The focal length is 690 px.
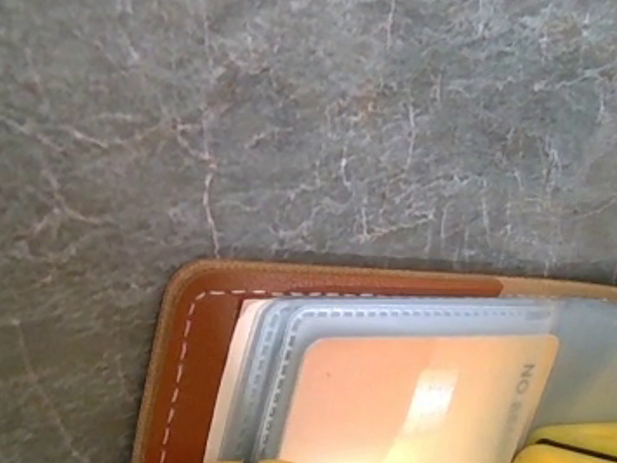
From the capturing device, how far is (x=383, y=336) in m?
0.099

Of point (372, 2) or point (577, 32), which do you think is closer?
point (372, 2)

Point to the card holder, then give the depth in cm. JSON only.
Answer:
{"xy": [165, 399], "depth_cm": 8.5}

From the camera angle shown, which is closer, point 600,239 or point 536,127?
point 536,127

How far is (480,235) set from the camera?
0.111m

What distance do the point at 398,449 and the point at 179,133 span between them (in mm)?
63

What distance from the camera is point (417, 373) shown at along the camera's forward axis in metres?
0.105

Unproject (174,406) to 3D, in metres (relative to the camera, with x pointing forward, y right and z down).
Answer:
(0.085, -0.017, 0.022)

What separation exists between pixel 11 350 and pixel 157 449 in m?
0.024

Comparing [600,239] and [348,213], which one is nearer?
[348,213]

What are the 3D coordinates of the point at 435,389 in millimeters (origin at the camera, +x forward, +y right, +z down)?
(108, 19, 24)

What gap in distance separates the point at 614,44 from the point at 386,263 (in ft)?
0.166

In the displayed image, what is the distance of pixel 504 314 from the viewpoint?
111 mm

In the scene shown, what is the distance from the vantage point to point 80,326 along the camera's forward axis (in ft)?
0.253

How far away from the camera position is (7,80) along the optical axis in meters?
0.063

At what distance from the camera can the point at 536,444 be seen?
0.406 feet

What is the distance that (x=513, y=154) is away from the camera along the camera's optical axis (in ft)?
0.353
